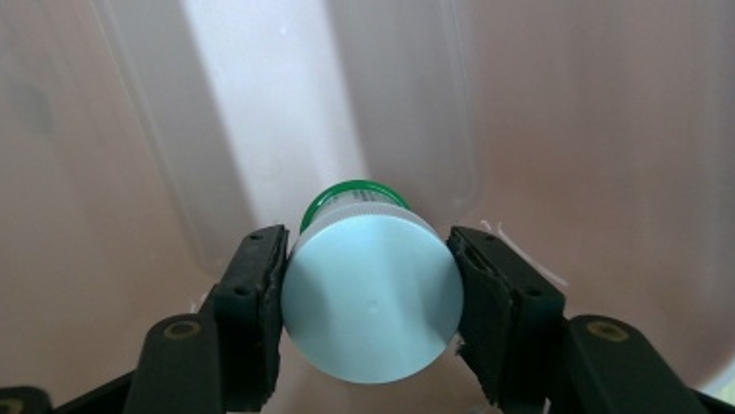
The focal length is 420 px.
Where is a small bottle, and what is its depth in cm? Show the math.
Pixel: (370, 302)
Edges: (294, 246), (454, 338)
Size in pixels = √((454 - 294)² + (338 - 246)²) = 185 px
Real size ≈ 3.8 cm
Distance = focal length × real size / size in pixels = 420 × 3.8 / 185 = 8.6 cm
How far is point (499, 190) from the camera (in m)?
0.199
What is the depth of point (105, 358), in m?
0.216
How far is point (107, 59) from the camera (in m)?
0.176
